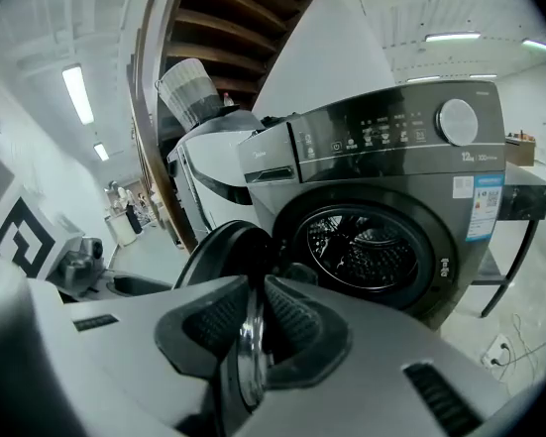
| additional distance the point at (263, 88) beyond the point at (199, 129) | 0.82 m |
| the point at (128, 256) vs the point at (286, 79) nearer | The point at (286, 79) |
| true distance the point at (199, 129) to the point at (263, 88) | 1.43 m |
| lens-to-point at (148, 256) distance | 1.95 m |
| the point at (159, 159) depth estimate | 1.21 m |
